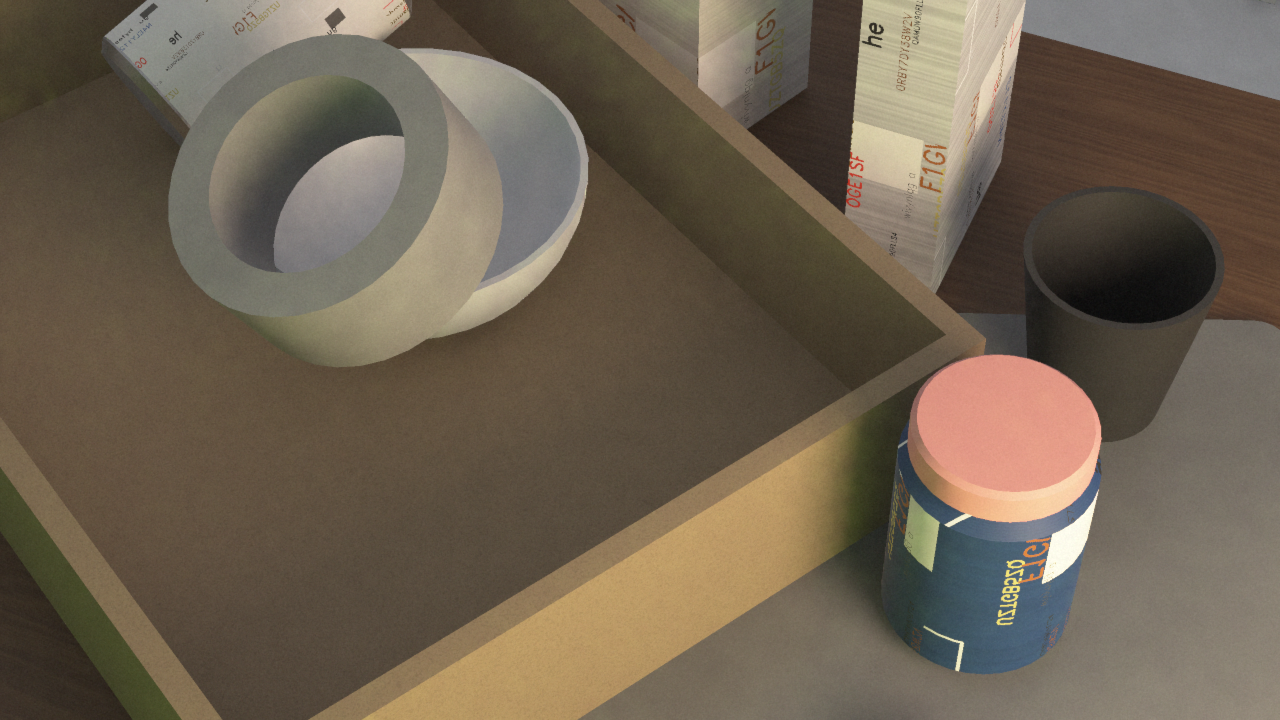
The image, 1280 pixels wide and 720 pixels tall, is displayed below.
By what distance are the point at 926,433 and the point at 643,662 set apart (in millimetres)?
133

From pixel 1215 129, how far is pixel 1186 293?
0.159 metres

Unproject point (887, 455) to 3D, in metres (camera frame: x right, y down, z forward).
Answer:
(0.087, 0.034, 0.794)

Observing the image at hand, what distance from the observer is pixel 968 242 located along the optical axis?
0.925 m

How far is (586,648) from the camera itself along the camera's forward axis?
0.746m

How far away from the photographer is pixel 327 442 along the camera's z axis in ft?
2.790

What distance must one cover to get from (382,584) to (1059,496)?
0.247 m

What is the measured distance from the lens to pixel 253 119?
0.808m

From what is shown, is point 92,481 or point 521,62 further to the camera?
point 521,62

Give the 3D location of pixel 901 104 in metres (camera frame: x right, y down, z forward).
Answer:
(0.096, -0.094, 0.828)

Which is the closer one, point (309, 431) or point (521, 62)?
point (309, 431)

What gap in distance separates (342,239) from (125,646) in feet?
0.820

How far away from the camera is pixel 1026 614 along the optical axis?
2.468ft

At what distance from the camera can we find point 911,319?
802 mm

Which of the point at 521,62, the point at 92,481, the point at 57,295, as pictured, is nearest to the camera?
the point at 92,481

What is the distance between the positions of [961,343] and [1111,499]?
0.321ft

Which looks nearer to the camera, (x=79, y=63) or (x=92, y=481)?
(x=92, y=481)

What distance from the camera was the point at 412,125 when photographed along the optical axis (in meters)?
0.776

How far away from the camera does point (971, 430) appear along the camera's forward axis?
724 millimetres

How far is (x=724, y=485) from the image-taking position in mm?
744

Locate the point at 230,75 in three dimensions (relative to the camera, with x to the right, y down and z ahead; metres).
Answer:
(-0.162, -0.112, 0.892)

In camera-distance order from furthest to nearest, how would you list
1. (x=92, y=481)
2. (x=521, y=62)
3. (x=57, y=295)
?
(x=521, y=62) → (x=57, y=295) → (x=92, y=481)

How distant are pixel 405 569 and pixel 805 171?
0.260 meters
